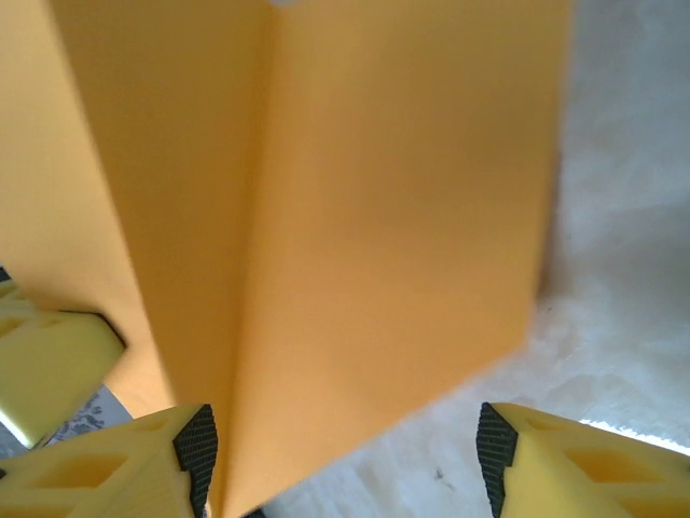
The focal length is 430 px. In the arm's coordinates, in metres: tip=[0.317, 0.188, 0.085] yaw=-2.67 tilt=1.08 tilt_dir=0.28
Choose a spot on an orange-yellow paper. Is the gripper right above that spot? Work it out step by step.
Orange-yellow paper: at (295, 194)
Spot straight below the gripper: (562, 347)
Error right in the picture: about -0.069 m
Error up in the picture: about 0.042 m
Picture right, in the arm's axes = (cos(yaw), sin(yaw)) = (cos(-2.67), sin(-2.67)) = (-0.891, -0.454)
Picture up, in the arm's axes = (-sin(yaw), cos(yaw)) = (0.454, -0.891)
Move = error right * picture right + error up * picture up = -0.069 * (-0.891, -0.454) + 0.042 * (0.454, -0.891) = (0.081, -0.006) m
Target = tip + move = (0.317, 0.188) + (0.081, -0.006) = (0.398, 0.182) m
Length of the move = sqrt(0.081^2 + (-0.006)^2) = 0.081 m
Lined up (within 0.02 m)? 0.081 >= 0.02, so no
